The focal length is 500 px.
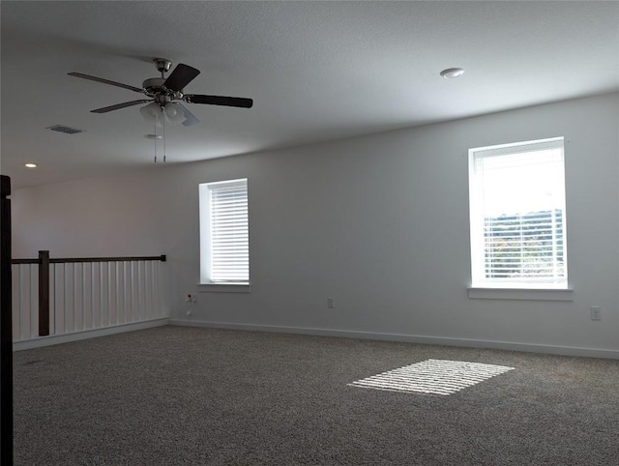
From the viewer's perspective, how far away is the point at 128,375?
13.8ft

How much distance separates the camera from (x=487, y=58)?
360 centimetres

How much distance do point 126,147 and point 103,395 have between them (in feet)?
11.6

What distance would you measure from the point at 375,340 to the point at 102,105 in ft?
12.2

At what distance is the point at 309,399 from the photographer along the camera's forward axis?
3.38m

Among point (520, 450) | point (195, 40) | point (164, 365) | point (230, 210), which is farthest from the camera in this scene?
point (230, 210)

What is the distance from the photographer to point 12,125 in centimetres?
512

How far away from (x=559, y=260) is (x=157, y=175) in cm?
565

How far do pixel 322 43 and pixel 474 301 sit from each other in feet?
10.2

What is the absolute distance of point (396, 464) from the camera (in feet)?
7.65

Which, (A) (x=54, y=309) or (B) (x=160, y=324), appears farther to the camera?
(B) (x=160, y=324)

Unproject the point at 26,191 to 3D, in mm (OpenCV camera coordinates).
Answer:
(-5348, -777, 9477)

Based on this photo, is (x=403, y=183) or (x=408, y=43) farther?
(x=403, y=183)

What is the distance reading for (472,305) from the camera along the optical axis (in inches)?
202

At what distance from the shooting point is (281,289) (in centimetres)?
645

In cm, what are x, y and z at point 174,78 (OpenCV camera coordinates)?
(-87, -99, 323)

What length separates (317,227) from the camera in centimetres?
620

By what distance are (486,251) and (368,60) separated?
258 centimetres

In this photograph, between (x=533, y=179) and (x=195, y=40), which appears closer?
(x=195, y=40)

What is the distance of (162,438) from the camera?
2723 millimetres

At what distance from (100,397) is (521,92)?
4.20 m

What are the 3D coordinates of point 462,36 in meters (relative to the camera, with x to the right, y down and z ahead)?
(0.99, -1.27, 3.23)

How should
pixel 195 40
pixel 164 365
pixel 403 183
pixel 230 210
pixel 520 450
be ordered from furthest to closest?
1. pixel 230 210
2. pixel 403 183
3. pixel 164 365
4. pixel 195 40
5. pixel 520 450
